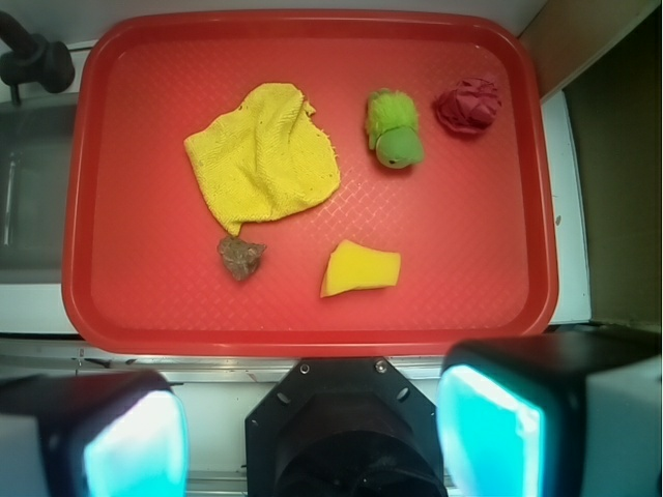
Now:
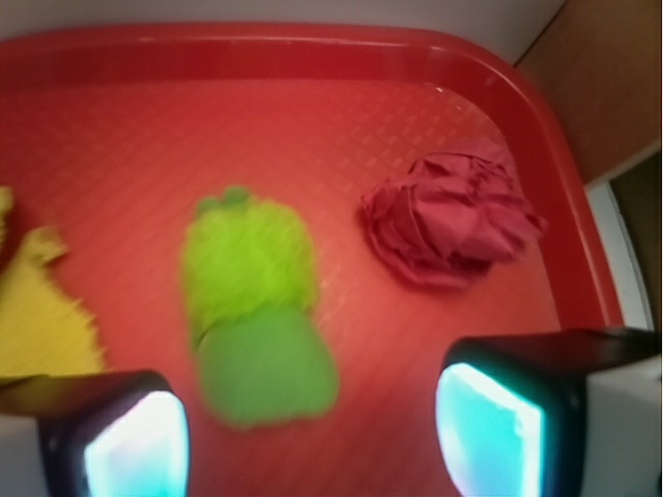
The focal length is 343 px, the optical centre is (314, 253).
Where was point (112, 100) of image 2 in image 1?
[327, 47]
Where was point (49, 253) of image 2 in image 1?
[310, 110]
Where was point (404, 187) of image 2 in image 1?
[453, 90]
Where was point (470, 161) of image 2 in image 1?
[481, 81]
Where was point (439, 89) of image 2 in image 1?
[477, 46]
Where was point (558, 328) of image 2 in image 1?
[518, 160]
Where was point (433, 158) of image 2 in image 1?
[466, 80]
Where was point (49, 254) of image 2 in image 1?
[310, 111]
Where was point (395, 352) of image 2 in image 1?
[443, 159]
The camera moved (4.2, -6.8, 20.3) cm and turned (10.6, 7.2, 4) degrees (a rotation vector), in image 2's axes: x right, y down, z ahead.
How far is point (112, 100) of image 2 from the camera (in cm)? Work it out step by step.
In image 1: (327, 47)
Lens distortion: too large to triangulate
Depth by eye ≈ 13.4 cm
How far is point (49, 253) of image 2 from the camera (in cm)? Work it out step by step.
In image 1: (310, 110)
Lens distortion: too large to triangulate
Depth by eye ≈ 11.1 cm
